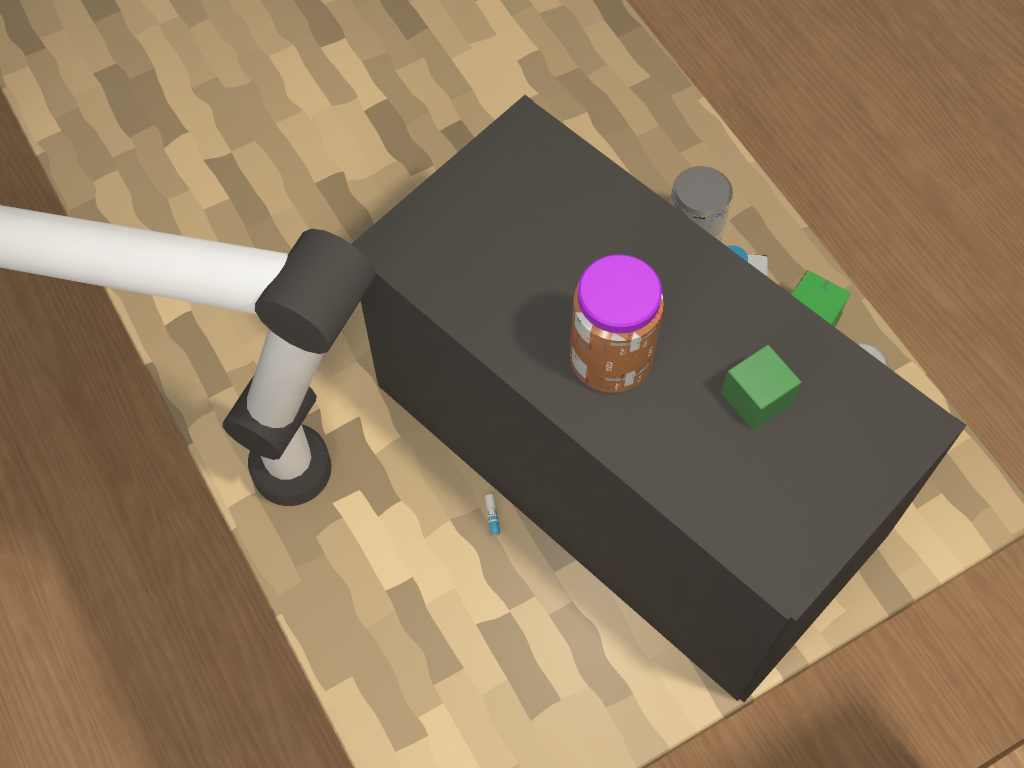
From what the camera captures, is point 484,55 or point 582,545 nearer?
point 582,545

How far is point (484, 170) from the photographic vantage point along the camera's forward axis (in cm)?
130.5

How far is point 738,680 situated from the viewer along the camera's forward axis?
1312mm

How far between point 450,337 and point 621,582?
1.061ft

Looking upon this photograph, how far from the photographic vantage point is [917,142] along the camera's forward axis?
2.629 meters

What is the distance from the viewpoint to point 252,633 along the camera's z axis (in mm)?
2204

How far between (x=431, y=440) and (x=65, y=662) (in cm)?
101.3

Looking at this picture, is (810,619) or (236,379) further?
(236,379)

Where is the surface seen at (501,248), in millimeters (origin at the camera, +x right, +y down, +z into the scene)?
(-10, -126, 1266)

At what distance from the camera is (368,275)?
104.1 centimetres

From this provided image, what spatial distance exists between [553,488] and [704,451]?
194mm

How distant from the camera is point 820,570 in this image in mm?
1126

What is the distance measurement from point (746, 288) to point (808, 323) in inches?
2.54

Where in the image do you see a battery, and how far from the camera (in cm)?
(492, 515), 143.8 cm

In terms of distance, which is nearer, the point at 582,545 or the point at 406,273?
the point at 406,273

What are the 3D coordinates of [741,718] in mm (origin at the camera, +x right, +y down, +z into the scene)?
(360, 525, 2141)

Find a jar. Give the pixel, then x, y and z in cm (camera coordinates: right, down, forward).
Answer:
[615,323], at (8.3, -4.8, 109.1)

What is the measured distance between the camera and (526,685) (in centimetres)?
136.9

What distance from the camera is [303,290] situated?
3.296 ft
